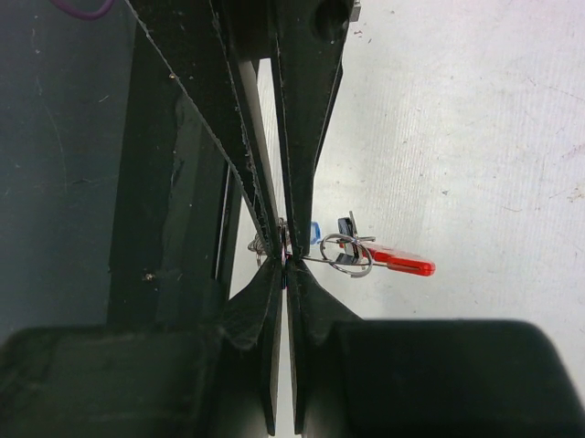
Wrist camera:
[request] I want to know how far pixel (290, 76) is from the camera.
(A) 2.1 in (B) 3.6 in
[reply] B
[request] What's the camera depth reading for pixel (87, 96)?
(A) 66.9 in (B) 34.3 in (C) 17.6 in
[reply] C
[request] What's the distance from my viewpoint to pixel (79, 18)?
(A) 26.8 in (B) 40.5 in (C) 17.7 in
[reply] C
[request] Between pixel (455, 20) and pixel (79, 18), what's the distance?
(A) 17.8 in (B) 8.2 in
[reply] A
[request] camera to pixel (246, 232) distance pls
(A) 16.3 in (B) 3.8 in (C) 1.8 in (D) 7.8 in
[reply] A
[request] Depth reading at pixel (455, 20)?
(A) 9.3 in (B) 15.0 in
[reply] B
